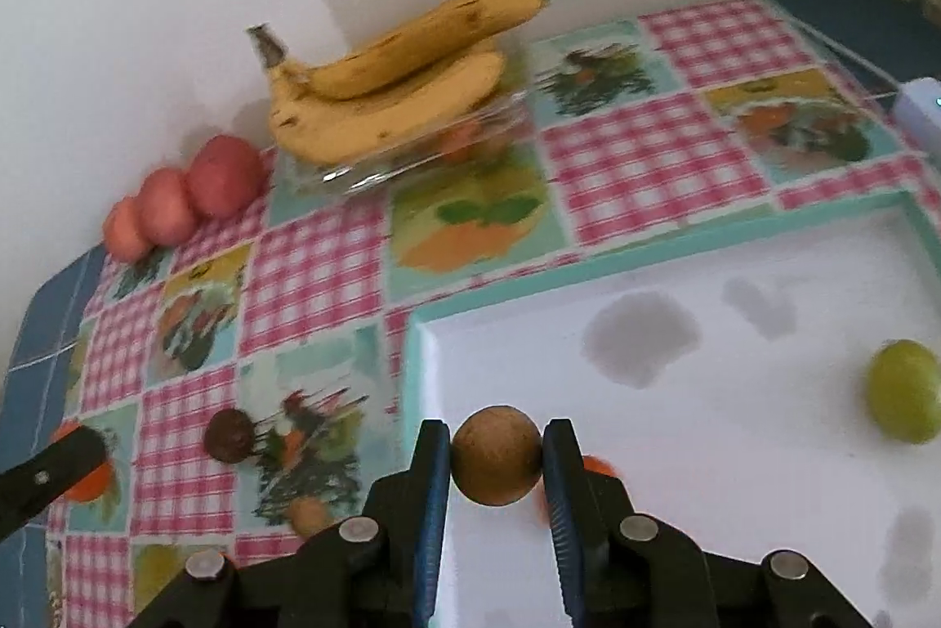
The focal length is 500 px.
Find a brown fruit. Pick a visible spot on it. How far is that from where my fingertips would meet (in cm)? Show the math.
Where the fingertips would meet: pixel (494, 444), depth ≈ 12.9 cm
Brown fruit: pixel (497, 456), depth ≈ 11.0 cm
Forward = object depth − fingertip depth = 11.0 − 12.9 = -1.9 cm
Right of the fingertips ≈ 0.1 cm
Down from the fingertips ≈ -0.3 cm
Straight-line distance = √(forward² + right² + down²) = √((-1.9)² + 0.1² + (-0.3)²) = 1.9 cm
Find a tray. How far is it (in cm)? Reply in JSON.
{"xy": [819, 344], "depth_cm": 21.3}
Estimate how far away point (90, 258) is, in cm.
52.9
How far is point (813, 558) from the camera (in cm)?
16.8
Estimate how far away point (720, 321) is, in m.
0.237
